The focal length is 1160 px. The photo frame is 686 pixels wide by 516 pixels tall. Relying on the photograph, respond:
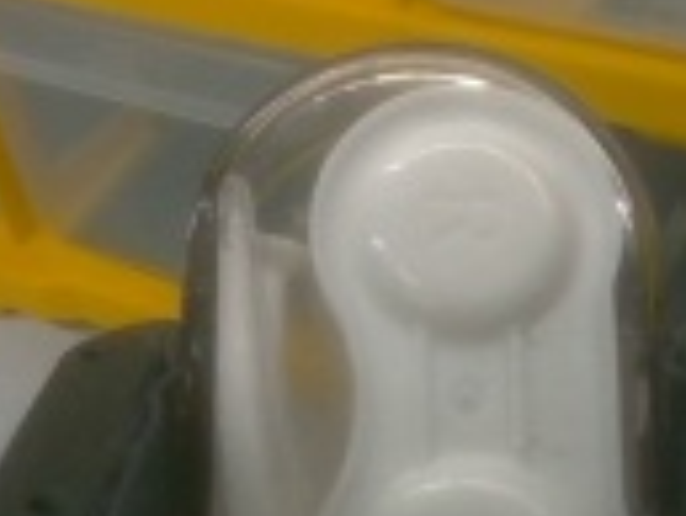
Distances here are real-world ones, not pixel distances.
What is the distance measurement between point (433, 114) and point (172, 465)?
32mm

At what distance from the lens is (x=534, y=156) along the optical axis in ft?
0.28

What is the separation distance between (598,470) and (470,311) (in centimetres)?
1.4

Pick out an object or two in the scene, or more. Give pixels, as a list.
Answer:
- clear oval case (417,454)

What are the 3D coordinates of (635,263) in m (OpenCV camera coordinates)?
(0.021, 0.000, 0.085)

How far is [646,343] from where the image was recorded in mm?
85

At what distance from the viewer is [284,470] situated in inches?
3.18

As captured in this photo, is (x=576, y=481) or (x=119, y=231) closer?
(x=576, y=481)

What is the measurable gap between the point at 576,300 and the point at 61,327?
0.25m

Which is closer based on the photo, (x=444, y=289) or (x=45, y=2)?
(x=444, y=289)

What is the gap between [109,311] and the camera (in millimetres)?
297

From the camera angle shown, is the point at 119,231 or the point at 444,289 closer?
the point at 444,289

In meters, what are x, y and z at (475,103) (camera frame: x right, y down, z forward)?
(0.010, -0.011, 0.087)

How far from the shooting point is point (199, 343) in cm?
8.4

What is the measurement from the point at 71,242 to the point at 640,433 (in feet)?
0.79

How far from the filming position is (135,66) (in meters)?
0.23

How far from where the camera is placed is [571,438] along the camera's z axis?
81mm

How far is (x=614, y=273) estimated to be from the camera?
8.4 centimetres
